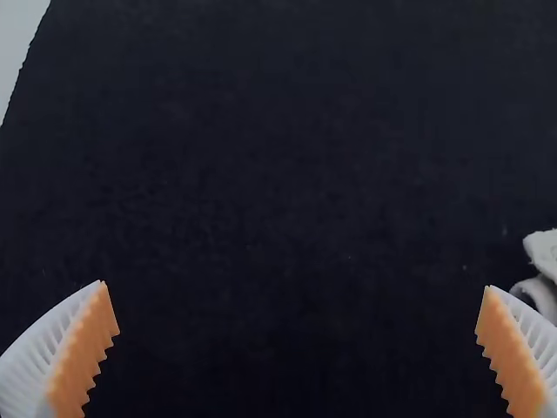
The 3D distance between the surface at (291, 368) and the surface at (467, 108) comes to 204 mm.
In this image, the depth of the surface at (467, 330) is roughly 208 mm.
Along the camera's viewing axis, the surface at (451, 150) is 270 mm out.
